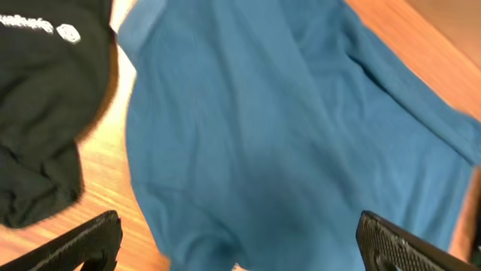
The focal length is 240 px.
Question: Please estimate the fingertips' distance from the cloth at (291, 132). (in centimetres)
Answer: 30.5

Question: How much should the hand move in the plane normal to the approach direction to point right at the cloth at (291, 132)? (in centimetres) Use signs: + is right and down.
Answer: [8.0, 9.4]

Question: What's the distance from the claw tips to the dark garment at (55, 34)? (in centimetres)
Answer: 31.3

